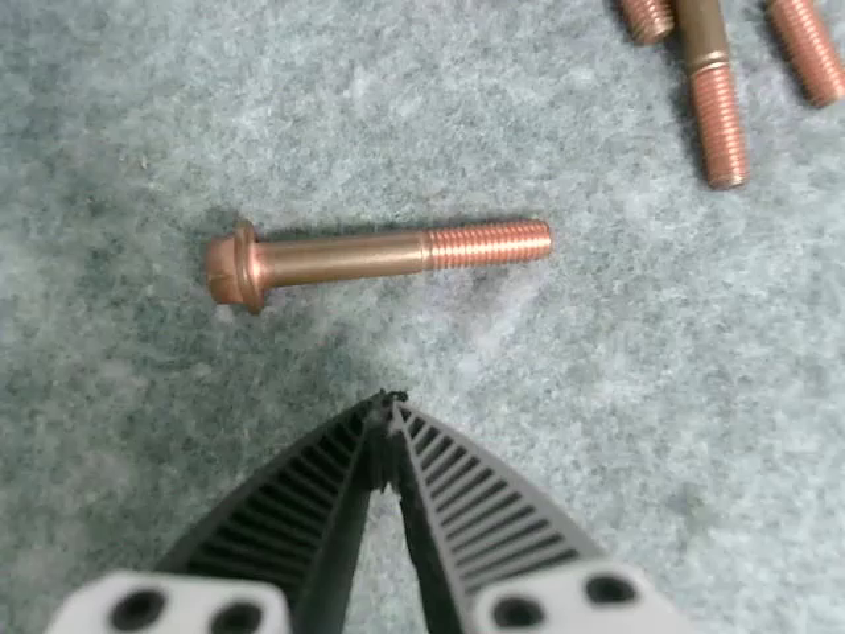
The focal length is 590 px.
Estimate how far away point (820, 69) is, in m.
0.138
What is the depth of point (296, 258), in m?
0.125
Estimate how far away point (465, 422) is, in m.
0.133
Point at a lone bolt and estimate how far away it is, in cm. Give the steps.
Pixel: (376, 258)
Endpoints: (205, 268), (485, 264)
Size in pixels = sqrt((485 - 205)^2 + (268 - 264)^2) = 280 px
True size ≈ 5.9 cm
Distance from the camera = focal length * true size / size in pixels = 590 * 5.9 / 280 = 12.4 cm
